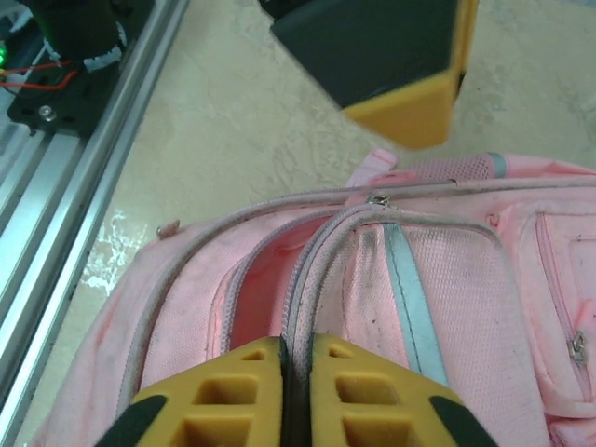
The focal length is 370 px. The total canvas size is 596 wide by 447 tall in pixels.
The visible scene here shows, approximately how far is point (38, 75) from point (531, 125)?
486 mm

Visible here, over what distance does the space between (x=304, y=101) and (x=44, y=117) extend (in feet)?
0.761

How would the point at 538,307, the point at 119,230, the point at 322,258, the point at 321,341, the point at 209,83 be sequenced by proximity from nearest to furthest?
the point at 321,341 < the point at 322,258 < the point at 538,307 < the point at 119,230 < the point at 209,83

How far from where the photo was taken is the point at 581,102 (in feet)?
1.344

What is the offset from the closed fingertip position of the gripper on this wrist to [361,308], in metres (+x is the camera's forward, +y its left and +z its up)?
(0.037, -0.021, 0.005)

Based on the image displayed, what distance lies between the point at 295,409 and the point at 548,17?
1.994ft

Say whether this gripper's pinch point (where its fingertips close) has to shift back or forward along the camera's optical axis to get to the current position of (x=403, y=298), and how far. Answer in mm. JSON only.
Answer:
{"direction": "forward", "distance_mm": 39}

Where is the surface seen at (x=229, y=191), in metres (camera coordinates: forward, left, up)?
(0.312, 0.060, 0.027)

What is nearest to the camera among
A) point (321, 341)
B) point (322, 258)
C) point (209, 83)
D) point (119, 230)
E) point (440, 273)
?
point (321, 341)

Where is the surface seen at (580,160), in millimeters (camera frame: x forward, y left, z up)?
(370, -289, 64)

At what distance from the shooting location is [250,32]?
1.320 feet

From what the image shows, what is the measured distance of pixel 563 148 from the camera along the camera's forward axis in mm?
377

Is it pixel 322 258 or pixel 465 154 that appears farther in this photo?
pixel 465 154

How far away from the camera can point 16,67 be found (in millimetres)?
321

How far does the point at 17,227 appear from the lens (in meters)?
0.276

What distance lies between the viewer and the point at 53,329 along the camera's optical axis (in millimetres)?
249

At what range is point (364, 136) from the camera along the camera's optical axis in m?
0.356

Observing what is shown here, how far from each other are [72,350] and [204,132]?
0.204 m

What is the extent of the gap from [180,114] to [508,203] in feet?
0.932

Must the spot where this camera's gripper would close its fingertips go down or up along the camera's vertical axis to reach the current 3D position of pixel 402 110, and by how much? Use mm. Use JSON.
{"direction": "up", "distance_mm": 66}

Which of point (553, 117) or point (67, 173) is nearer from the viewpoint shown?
point (67, 173)

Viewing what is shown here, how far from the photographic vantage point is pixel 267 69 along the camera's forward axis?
1.248ft

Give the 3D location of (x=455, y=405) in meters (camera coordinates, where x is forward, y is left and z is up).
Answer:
(0.061, -0.027, -0.031)

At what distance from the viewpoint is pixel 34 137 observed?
1.014 ft

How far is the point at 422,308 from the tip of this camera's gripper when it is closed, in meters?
0.060

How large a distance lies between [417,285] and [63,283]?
252 mm
